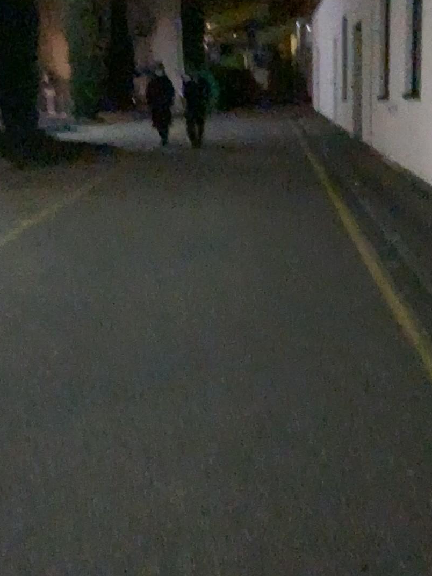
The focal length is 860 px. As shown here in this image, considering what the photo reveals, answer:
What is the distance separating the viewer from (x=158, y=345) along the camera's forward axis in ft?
15.6

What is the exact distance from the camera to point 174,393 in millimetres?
4031

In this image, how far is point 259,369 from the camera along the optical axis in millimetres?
4351

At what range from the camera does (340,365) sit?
14.4ft

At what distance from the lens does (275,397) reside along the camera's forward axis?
13.0 ft

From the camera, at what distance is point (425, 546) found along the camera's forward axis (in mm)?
2653

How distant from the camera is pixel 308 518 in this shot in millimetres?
2842

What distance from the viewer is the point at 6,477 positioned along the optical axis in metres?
3.17

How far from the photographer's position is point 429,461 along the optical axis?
10.7 ft
